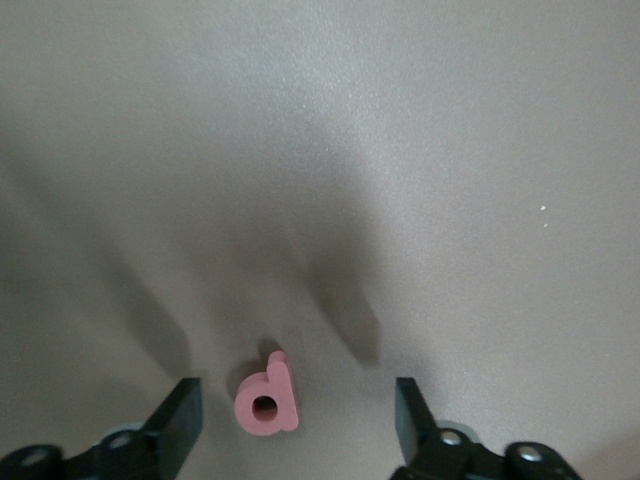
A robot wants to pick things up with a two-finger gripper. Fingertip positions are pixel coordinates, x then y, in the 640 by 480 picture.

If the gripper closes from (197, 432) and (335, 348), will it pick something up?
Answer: Yes

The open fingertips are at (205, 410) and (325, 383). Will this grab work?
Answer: Yes

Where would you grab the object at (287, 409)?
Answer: [[208, 405], [320, 383]]

